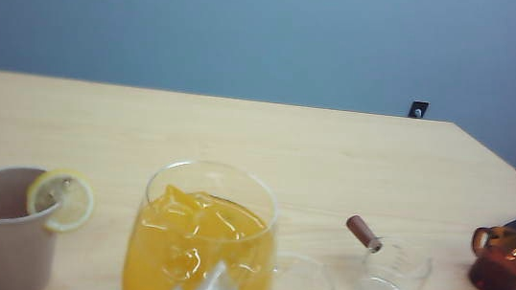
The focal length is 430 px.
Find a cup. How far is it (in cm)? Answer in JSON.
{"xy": [14, 245], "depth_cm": 33.5}
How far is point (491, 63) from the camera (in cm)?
228.6
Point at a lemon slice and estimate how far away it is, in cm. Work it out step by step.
Pixel: (65, 188)
Edge pixels: (60, 169), (60, 232)
Span in the image = 232 - 169 = 63 px
Real span ≈ 5.0 cm
Depth = focal length × real span / span in the image = 430 × 5.0 / 63 = 34.1 cm
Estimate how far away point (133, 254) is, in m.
0.21
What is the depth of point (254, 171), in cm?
63.2
